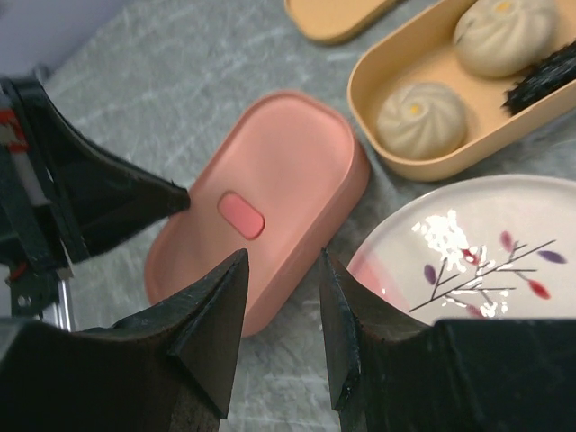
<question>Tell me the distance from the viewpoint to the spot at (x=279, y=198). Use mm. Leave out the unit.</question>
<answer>243</answer>
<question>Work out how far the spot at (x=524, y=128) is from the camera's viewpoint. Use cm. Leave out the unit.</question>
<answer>21.1</answer>
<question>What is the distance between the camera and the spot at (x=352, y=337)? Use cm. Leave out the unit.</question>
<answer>6.5</answer>
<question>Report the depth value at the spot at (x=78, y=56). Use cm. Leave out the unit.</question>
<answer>51.7</answer>
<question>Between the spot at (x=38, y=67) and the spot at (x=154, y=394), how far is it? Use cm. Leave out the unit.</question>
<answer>68.0</answer>
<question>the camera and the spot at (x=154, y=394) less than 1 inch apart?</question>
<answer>no</answer>
